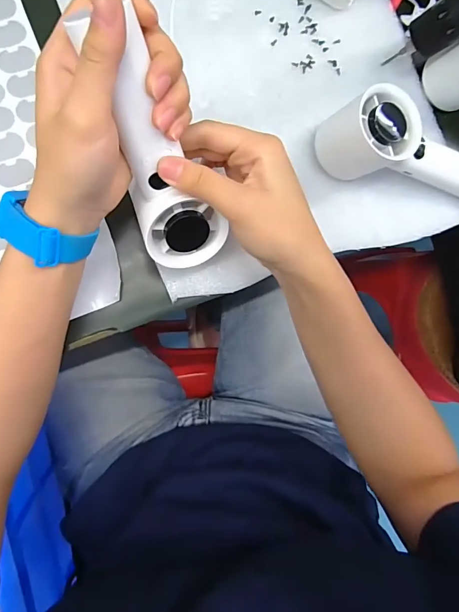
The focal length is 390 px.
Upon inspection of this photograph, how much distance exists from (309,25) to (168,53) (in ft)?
0.700

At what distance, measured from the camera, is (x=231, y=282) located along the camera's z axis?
1.038 feet

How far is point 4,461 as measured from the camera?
0.854 feet

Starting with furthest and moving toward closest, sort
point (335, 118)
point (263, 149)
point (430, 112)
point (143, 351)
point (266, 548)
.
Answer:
point (143, 351), point (430, 112), point (335, 118), point (266, 548), point (263, 149)

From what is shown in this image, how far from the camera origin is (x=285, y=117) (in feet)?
1.040

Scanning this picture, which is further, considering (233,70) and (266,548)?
(233,70)

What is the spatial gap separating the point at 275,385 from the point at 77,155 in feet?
1.258

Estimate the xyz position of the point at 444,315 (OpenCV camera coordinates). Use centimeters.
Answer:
(36.4, 1.0, 70.4)

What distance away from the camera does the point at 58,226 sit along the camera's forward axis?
0.208 metres

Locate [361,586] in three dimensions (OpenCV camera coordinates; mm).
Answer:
(71, 151, 242)

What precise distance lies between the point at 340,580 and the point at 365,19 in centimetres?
42.4

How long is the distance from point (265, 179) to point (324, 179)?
0.385ft

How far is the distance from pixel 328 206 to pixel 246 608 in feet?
0.900

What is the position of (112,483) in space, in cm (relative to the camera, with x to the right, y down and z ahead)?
(-12.3, 18.0, 42.5)

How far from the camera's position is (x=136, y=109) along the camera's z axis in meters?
0.193

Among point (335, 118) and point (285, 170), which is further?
point (335, 118)

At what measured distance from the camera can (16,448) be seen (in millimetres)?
268

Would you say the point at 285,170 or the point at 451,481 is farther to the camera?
the point at 451,481

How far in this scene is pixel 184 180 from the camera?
21.8 centimetres

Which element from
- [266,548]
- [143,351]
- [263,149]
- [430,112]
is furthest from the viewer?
[143,351]

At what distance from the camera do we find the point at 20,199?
0.215m

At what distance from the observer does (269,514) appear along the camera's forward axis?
32.4 centimetres

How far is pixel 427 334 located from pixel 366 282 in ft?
0.454
